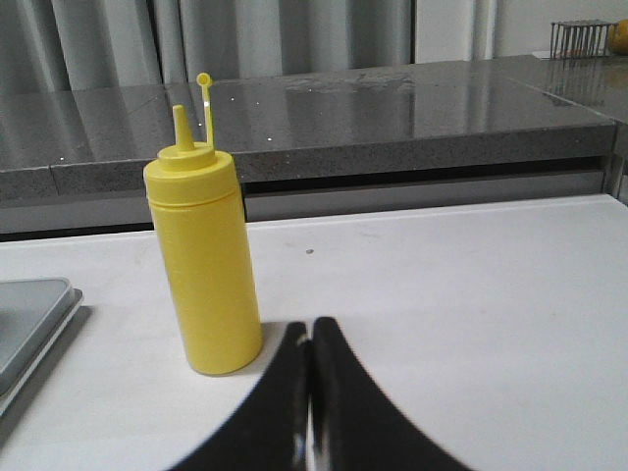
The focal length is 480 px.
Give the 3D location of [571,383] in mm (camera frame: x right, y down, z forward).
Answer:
(181, 110, 339)

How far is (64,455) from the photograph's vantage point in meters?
0.318

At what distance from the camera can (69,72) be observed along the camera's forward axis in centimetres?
111.8

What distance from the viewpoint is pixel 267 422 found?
72 mm

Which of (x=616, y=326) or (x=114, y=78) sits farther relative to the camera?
(x=114, y=78)

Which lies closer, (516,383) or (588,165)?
(516,383)

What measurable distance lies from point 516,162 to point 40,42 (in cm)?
103.4

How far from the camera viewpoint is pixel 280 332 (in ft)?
1.360

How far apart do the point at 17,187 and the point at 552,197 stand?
0.662 m

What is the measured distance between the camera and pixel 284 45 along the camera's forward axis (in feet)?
3.643

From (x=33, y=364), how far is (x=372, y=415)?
1.259 ft

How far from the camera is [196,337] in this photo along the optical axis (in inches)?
14.29

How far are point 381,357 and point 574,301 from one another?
18.2 cm

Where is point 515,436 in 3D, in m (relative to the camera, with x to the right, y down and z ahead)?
(0.127, 0.132, 0.304)

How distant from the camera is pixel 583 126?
1.858 ft

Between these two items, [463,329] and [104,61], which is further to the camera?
[104,61]

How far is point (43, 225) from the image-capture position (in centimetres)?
63.1

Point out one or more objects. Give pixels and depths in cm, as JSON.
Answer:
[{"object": "bottle", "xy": [204, 264], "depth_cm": 33.8}, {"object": "scale", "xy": [30, 314], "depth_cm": 40.8}]
